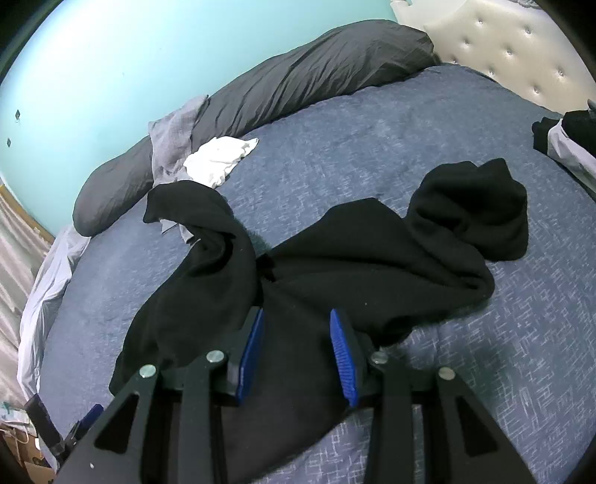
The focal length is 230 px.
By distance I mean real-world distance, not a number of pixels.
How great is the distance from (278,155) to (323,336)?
0.448 m

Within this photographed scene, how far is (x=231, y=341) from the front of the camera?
0.087m

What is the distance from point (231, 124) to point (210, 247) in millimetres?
553

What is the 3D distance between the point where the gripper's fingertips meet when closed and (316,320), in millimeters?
60

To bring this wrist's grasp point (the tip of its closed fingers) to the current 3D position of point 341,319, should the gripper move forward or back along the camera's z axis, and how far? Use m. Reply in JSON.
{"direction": "back", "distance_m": 0.025}

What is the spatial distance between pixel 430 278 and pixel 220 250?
0.809ft

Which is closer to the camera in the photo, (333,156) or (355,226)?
(355,226)

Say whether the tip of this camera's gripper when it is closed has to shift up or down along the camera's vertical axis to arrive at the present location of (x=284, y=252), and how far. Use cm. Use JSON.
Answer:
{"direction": "up", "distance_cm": 4.0}

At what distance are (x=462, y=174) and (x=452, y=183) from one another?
0.063ft

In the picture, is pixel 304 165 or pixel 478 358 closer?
pixel 478 358

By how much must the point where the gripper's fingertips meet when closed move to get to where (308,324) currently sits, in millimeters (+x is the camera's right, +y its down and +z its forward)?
(8, 21, 56)

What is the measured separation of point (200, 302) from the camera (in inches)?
8.93

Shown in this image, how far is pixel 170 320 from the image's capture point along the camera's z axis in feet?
0.742

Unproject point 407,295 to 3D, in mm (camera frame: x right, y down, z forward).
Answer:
(85, 31, 163)

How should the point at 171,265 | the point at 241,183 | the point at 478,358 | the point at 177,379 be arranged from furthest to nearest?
1. the point at 241,183
2. the point at 171,265
3. the point at 478,358
4. the point at 177,379

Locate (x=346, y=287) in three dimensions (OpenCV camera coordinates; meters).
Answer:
(0.042, 0.027, 0.191)

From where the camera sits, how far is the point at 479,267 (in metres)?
0.143

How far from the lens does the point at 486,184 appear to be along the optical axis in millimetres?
138

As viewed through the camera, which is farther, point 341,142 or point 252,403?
point 341,142

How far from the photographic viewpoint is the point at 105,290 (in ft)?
1.525

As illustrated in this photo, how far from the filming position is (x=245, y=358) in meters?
0.077

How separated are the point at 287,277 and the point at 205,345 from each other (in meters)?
0.111

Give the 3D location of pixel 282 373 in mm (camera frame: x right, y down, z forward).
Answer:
(-14, 99, 172)

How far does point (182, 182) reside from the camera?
1.609 ft

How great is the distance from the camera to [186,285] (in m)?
0.243

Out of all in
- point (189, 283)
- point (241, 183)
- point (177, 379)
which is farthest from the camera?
point (241, 183)

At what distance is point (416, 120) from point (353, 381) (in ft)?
1.688
